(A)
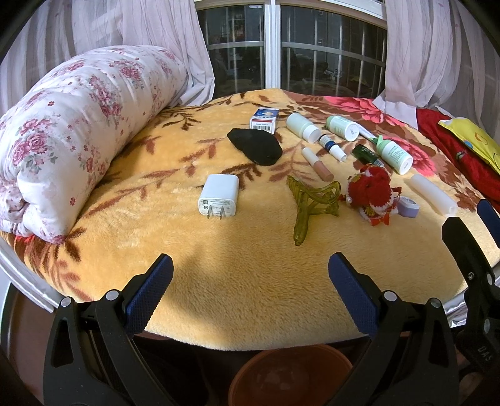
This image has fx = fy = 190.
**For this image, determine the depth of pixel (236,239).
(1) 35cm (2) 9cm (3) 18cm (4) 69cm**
3

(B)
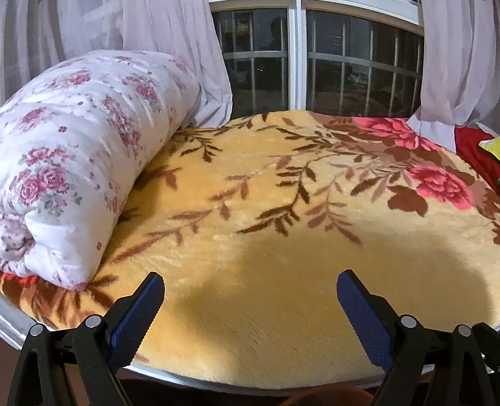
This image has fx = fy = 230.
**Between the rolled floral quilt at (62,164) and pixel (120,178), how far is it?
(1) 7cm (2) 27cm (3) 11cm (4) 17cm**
3

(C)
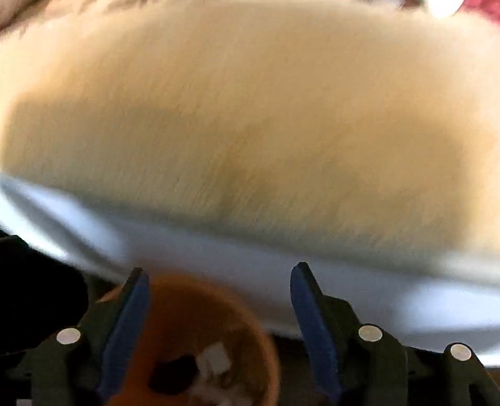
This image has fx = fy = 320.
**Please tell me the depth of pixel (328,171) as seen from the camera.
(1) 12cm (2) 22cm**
1

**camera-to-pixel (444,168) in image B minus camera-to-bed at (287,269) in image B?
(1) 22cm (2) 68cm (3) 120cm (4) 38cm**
1

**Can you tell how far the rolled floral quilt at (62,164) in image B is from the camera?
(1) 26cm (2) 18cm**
2

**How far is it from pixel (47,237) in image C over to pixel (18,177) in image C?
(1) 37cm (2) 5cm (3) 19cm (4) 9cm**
1

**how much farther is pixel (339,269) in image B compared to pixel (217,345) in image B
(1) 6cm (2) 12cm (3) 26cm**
1

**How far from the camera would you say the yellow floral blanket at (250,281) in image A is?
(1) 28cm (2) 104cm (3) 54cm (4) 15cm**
4

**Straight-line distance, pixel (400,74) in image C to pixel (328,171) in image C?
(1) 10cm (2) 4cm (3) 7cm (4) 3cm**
3

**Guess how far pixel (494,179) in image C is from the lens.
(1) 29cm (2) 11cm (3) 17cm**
2

